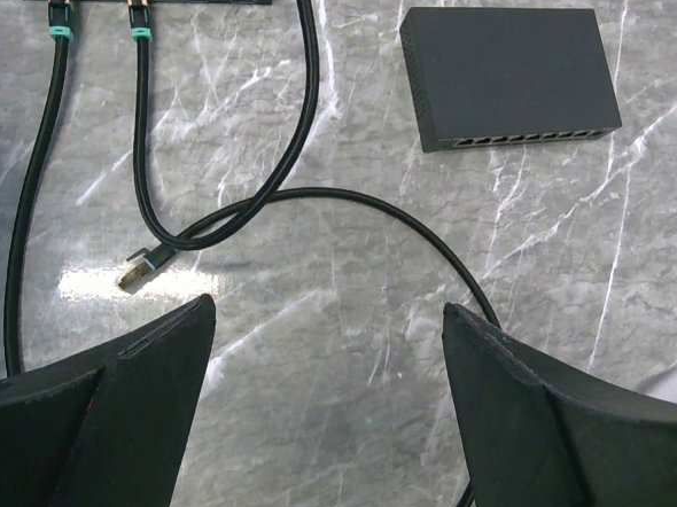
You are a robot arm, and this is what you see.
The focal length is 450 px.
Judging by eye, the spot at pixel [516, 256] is 33.0 cm from the camera.
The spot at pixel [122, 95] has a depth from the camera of 28.9 cm.
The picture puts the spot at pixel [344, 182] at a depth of 31.1 cm.
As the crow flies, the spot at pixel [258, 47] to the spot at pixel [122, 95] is 9.7 cm.
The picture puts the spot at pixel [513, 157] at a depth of 34.3 cm.
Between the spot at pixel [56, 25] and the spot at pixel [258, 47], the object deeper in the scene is the spot at pixel [258, 47].
